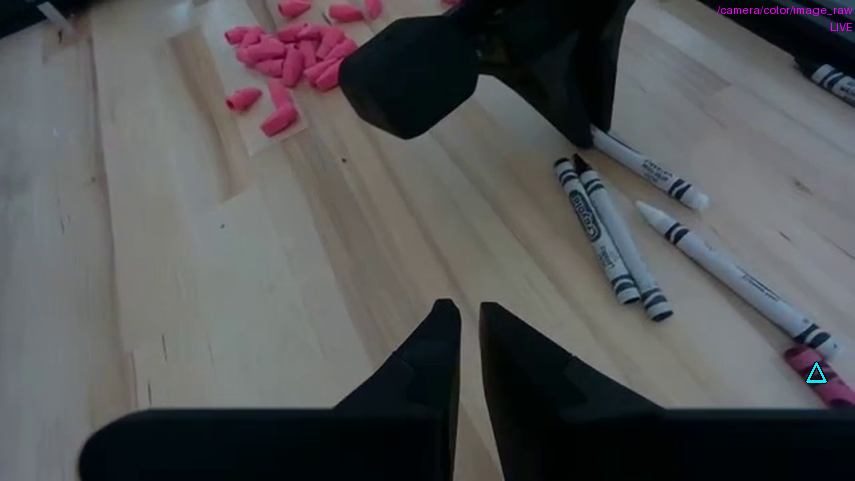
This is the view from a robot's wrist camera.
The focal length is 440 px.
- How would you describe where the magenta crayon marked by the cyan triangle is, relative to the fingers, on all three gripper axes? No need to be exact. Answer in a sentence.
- It needs 13 cm right, 4 cm down and 4 cm forward.
